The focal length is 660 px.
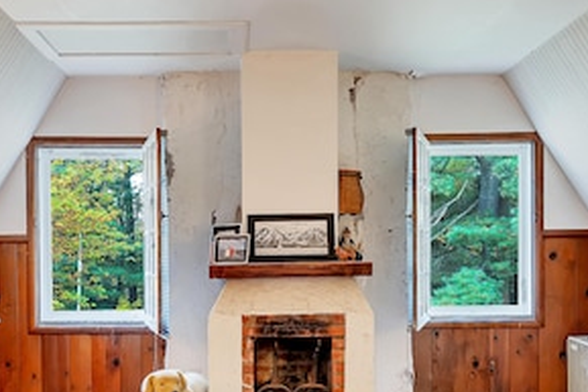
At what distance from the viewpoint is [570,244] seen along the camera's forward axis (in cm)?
488

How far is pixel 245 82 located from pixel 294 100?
33 cm

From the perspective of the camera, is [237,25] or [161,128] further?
[161,128]

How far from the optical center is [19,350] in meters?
4.60

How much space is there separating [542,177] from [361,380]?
6.88 ft

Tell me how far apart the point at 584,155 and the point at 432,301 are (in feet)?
4.78

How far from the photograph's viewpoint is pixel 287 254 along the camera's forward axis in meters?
4.10

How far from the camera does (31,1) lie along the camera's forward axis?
335 cm

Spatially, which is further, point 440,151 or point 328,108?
point 440,151

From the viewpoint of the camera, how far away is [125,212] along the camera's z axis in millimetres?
4879

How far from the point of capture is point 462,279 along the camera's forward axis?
4968 millimetres

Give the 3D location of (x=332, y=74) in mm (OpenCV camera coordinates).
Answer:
(237, -752, 4243)

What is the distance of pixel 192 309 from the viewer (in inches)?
183

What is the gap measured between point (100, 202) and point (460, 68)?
274cm

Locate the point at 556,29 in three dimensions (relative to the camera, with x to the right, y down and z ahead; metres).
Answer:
(1.49, -0.94, 3.92)

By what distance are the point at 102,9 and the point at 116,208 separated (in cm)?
178

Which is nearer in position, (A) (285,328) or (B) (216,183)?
(A) (285,328)

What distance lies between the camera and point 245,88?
422cm

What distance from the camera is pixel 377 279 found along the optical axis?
4727mm

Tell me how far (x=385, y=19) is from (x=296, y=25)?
0.49 m

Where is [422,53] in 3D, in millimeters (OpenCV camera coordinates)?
(815, -897, 4367)
